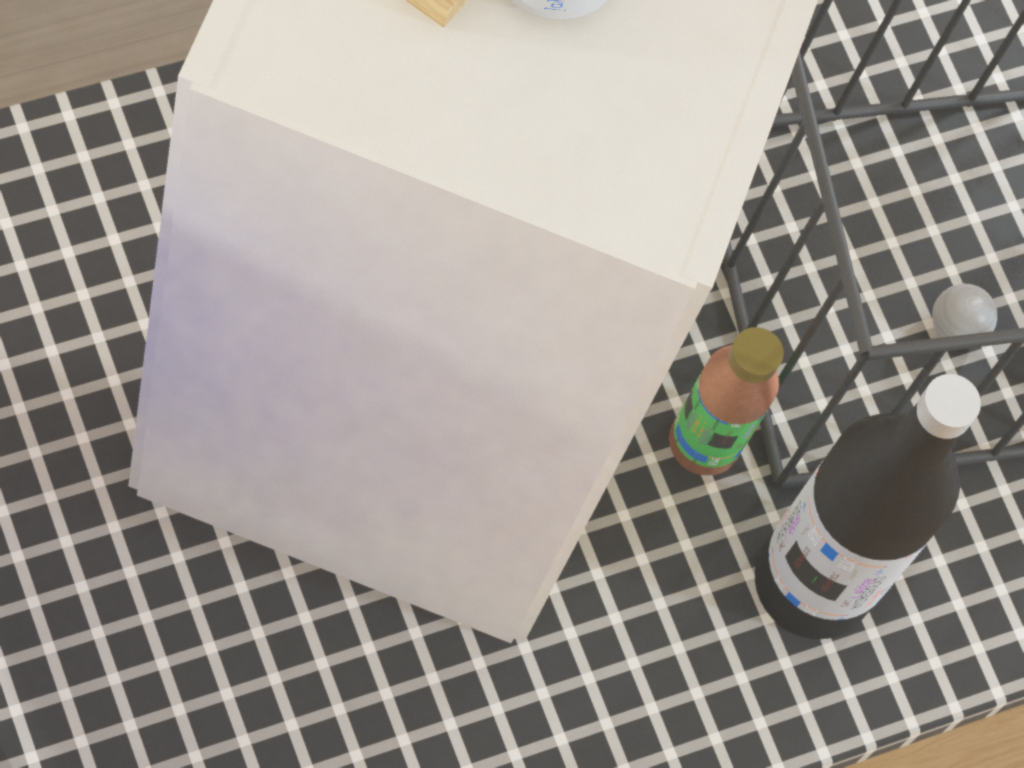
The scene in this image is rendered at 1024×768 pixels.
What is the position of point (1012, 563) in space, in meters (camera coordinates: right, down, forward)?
(0.313, 0.112, 1.944)

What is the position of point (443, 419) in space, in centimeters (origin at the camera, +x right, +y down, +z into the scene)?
(-3.5, 1.8, 161.3)

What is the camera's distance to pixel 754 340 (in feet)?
5.94

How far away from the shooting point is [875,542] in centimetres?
174.3

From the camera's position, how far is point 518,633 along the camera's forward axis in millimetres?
1865

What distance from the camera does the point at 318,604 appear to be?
1.86 metres

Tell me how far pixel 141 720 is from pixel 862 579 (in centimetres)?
42.8

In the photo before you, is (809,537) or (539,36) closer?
(539,36)

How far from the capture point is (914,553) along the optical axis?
1774mm

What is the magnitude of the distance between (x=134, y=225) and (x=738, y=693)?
1.550 feet

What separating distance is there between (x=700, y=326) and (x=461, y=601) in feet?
0.85

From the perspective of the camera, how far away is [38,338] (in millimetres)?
1900

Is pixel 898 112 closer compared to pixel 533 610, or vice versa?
pixel 533 610

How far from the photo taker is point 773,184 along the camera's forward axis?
1870 mm

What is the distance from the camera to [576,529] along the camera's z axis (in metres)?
1.69

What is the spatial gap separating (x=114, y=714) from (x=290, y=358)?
0.32 m

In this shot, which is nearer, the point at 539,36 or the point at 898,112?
the point at 539,36
